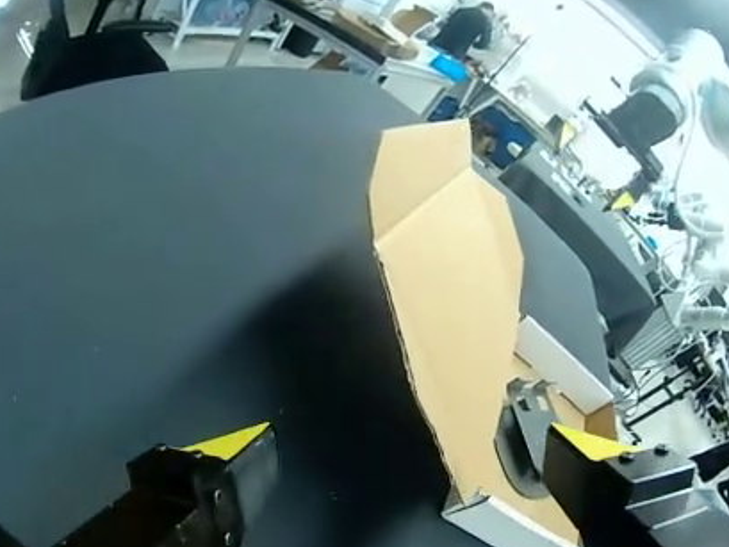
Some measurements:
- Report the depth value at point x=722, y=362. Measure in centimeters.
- approximately 130.7cm
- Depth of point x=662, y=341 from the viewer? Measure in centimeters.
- approximately 149.1cm
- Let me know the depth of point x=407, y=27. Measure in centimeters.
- approximately 135.0cm
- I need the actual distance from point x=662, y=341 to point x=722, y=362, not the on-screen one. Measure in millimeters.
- approximately 454mm
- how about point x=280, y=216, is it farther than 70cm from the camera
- no
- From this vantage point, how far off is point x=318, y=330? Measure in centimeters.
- approximately 24.4cm
